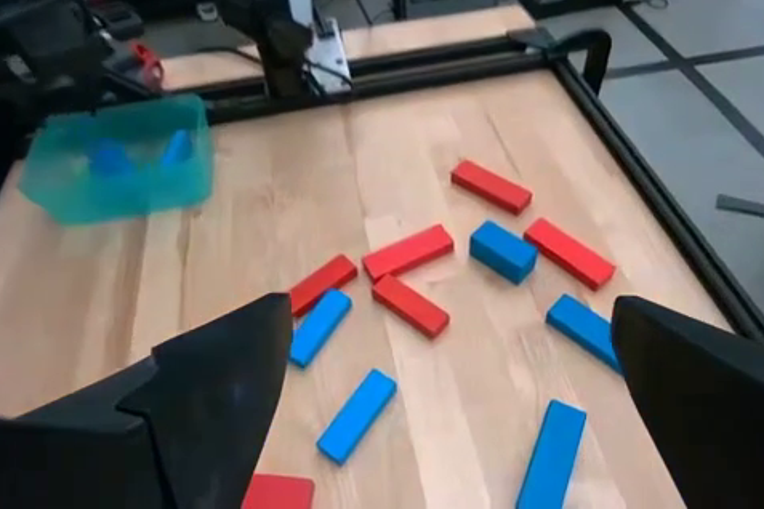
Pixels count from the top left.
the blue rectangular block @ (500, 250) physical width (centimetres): 4
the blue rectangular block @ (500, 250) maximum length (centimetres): 7
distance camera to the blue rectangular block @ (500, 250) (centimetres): 49
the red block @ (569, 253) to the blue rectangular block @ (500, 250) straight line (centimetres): 7
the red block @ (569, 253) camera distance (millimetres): 504
